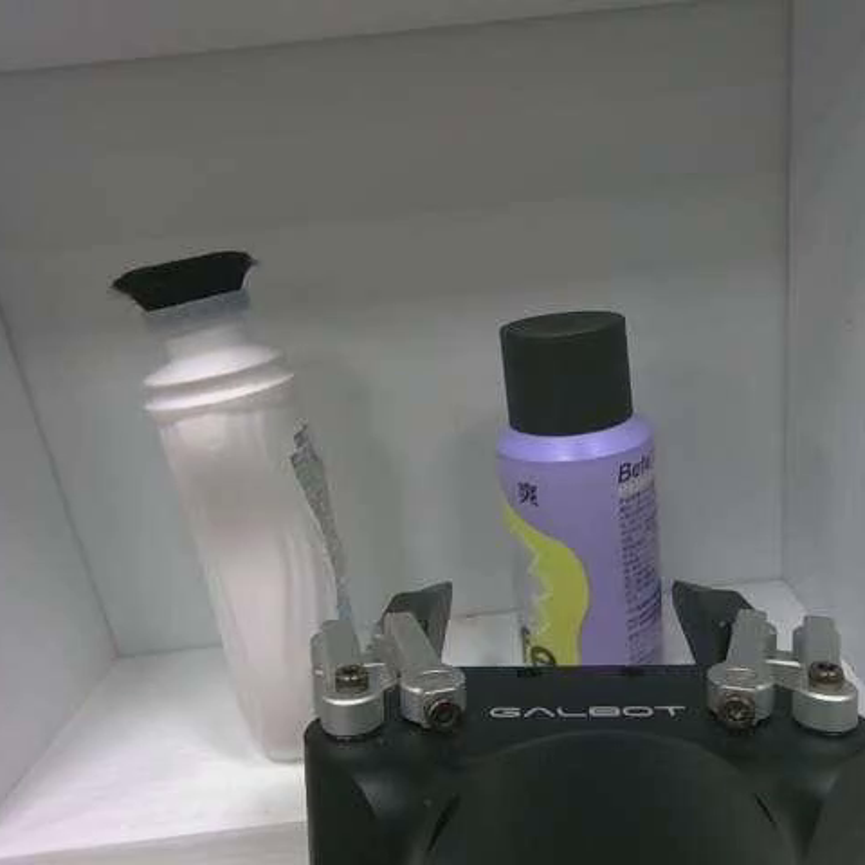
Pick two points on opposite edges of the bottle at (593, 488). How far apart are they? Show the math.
True span ≈ 4.0 cm
Edges: (503, 493), (652, 485)
Span in the image = sqrt((652 - 503)^2 + (493 - 485)^2) = 149 px
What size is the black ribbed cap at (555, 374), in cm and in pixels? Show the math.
True span ≈ 3.2 cm
Edges: (504, 379), (628, 368)
Span in the image = sqrt((628 - 504)^2 + (379 - 368)^2) = 124 px
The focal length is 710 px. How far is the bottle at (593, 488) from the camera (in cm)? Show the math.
Distance = focal length * true span / span in the image = 710 * 4.0 / 149 = 19.1 cm
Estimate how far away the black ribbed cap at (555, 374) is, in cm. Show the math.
Distance = focal length * true span / span in the image = 710 * 3.2 / 124 = 18.3 cm
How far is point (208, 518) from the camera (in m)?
0.186
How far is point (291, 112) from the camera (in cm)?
21.6
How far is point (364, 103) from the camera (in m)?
0.217
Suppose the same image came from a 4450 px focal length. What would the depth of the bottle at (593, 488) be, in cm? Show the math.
Distance = focal length * true span / span in the image = 4450 * 4.0 / 149 = 119.5 cm
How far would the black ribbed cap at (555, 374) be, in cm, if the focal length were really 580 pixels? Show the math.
Distance = focal length * true span / span in the image = 580 * 3.2 / 124 = 15.0 cm
